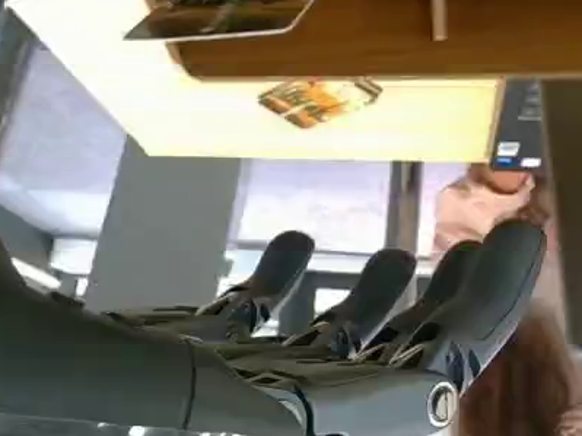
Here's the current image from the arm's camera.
Q: Tell me which of the spot at pixel column 493, row 99 and the spot at pixel column 223, row 250 sits nearer to the lens.
Options: the spot at pixel column 493, row 99 | the spot at pixel column 223, row 250
A: the spot at pixel column 493, row 99
Q: Estimate how far from the lens the small gold-patterned card @ column 318, row 96 is.
Options: 50.6 cm | 33.7 cm
A: 50.6 cm
Q: Does the spot at pixel column 190, row 283 lie beyond 200 cm of the camera?
Options: No | Yes
A: No
Q: Is the spot at pixel column 315, row 102 nearer the camera than the spot at pixel column 546, row 416, or is it the reverse?
Options: the spot at pixel column 546, row 416 | the spot at pixel column 315, row 102
A: the spot at pixel column 315, row 102
Q: Less than 600 cm from the camera: is that where the spot at pixel column 291, row 196 is?
Options: Yes | No
A: Yes
Q: Roughly how far is the spot at pixel column 291, row 196 from the small gold-patterned card @ column 318, row 96 in the actual scene?
Options: 139.1 cm | 626.1 cm | 379.2 cm | 229.7 cm
A: 229.7 cm
Q: Distance of the spot at pixel column 153, row 56 relative to the spot at pixel column 493, row 99?
Options: 26.4 cm | 10.3 cm | 16.5 cm
A: 26.4 cm
Q: Estimate how far from the lens the spot at pixel column 153, row 56 is.
Options: 49.5 cm | 22.8 cm | 107.5 cm
A: 49.5 cm
